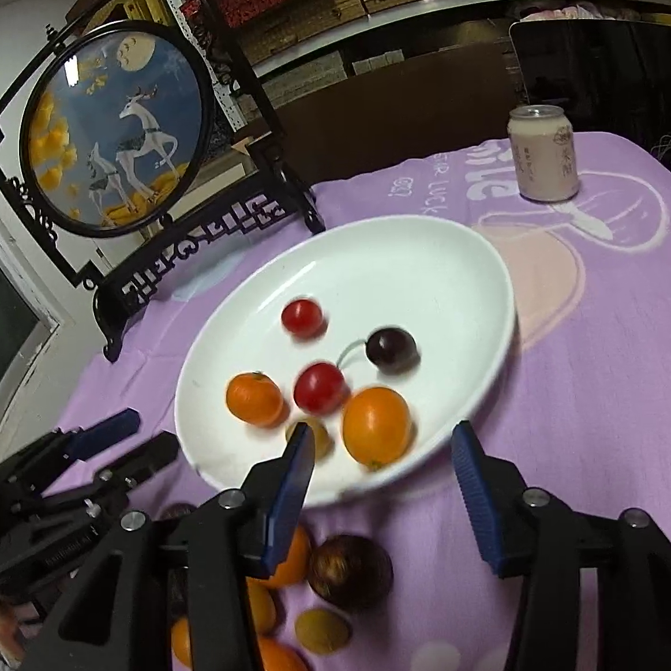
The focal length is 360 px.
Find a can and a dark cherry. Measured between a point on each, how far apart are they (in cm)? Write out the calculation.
Can: at (539, 129), depth ≈ 25.5 cm
Dark cherry: at (392, 351), depth ≈ 20.7 cm
Gap in the image plane ≈ 23.6 cm
Depth gap = 25.5 - 20.7 = 4.8 cm
Distance = sqrt(gap in the image plane^2 + depth gap^2) = sqrt(23.6^2 + 4.8^2) = 24.1 cm
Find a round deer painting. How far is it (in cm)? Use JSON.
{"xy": [145, 127], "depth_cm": 31.1}
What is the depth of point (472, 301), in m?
0.229
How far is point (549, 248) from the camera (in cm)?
25.4
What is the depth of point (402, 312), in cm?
26.0
